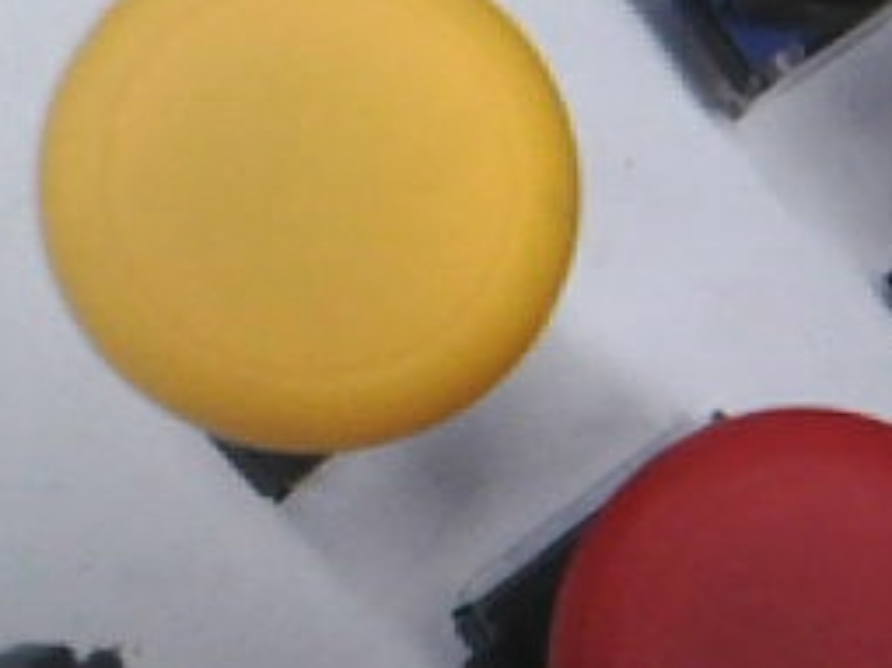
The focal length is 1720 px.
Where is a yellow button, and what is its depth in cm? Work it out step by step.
Position in the image: (309, 166)
Edge pixels: (43, 192), (575, 192)
Size in the image = 575 - 43 = 532 px
True size ≈ 3.7 cm
Depth = focal length · true size / size in the image = 1720 · 3.7 / 532 = 12.0 cm
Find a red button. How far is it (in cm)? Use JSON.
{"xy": [799, 620], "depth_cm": 12.8}
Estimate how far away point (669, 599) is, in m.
0.13
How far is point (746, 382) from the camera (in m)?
0.21
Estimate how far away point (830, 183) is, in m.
0.21
